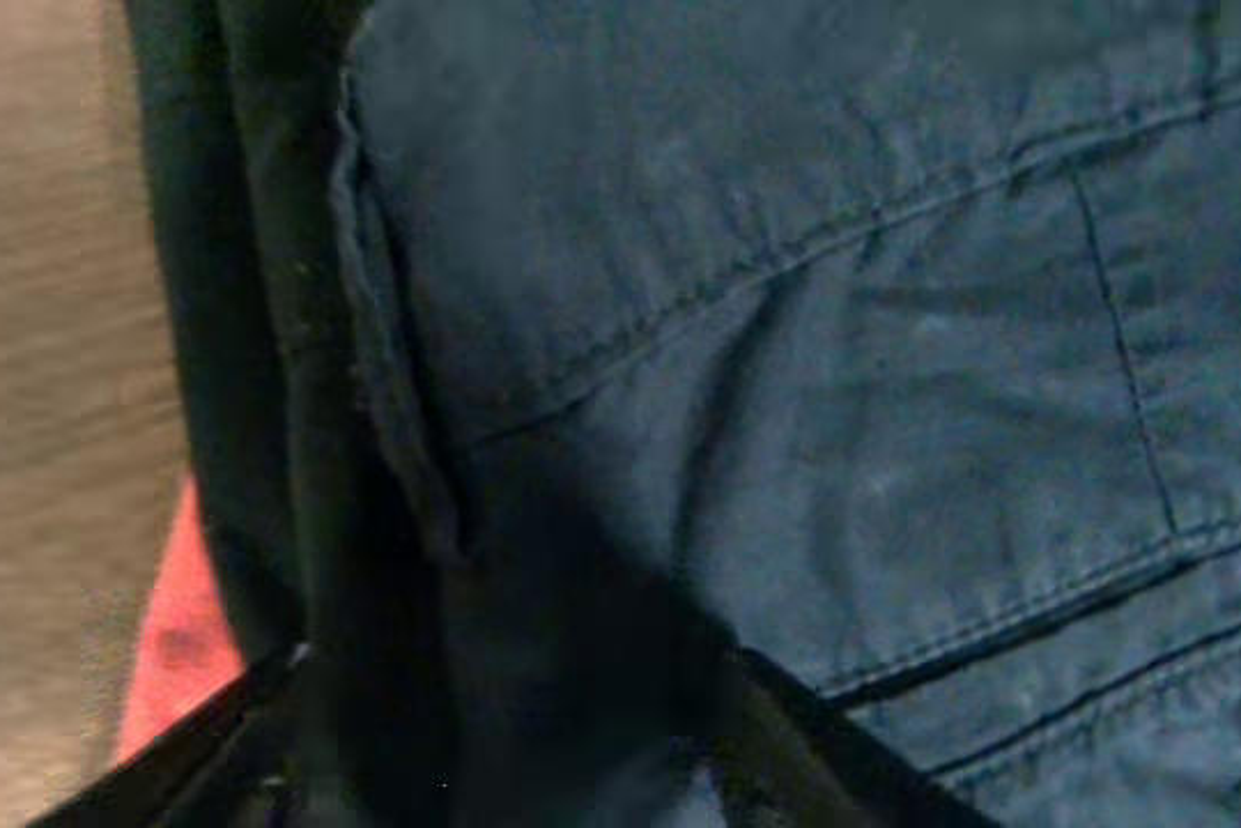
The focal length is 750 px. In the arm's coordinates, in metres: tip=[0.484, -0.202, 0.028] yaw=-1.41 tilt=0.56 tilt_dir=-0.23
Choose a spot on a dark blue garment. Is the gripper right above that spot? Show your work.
Dark blue garment: at (823, 346)
Spot straight below the gripper: (513, 685)
Offset right in the picture: about 0.038 m
Offset up in the picture: about 0.045 m
Picture right, in the arm's axes = (cos(yaw), sin(yaw)) = (cos(-1.41), sin(-1.41)) = (0.160, -0.987)
Picture up, in the arm's axes = (-sin(yaw), cos(yaw)) = (0.987, 0.160)
Move = offset right * picture right + offset up * picture up = 0.038 * (0.160, -0.987) + 0.045 * (0.987, 0.160) = (0.050, -0.030) m
New position = tip + move = (0.484, -0.202) + (0.050, -0.030) = (0.534, -0.232) m
Distance to move = sqrt(0.050^2 + (-0.030)^2) = 0.058 m
Lined up (within 0.02 m)? 0.058 >= 0.02, so no
